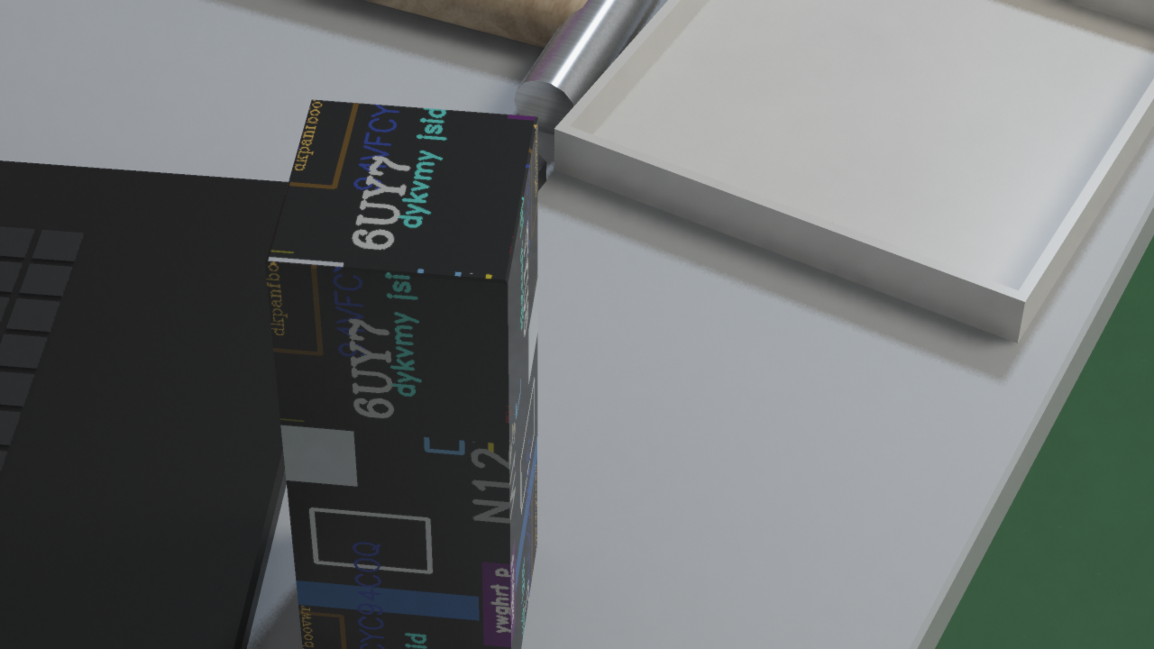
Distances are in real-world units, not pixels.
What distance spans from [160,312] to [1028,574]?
118.8 cm

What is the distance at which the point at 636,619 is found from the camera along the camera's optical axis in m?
0.870

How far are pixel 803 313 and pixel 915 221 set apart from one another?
6.8 centimetres

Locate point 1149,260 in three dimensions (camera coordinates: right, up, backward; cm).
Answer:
(50.1, 5.6, -227.5)

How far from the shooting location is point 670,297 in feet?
3.224

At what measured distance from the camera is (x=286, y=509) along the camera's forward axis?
35.56 inches

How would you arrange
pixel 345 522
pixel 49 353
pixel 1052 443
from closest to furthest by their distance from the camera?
pixel 345 522, pixel 49 353, pixel 1052 443

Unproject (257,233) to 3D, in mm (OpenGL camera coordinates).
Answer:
(-121, 34, -988)

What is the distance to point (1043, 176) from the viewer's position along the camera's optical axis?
1.031 meters

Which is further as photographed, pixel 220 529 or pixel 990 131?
pixel 990 131

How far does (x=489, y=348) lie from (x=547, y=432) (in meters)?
0.207

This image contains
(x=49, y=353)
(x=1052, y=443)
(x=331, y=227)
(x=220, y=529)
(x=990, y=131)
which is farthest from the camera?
(x=1052, y=443)

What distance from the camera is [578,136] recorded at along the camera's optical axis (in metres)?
1.017

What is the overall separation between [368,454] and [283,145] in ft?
1.007

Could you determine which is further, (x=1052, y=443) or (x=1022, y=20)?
(x=1052, y=443)

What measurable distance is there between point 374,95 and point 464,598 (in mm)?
321

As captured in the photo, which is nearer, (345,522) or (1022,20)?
(345,522)

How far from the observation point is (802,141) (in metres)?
1.044

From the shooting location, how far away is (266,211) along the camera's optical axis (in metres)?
0.997

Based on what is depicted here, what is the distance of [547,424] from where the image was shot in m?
0.934

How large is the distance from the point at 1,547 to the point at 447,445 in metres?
0.199

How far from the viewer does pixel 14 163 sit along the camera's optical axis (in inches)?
39.97

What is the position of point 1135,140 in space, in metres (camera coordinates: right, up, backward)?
(0.222, 0.073, -1.035)
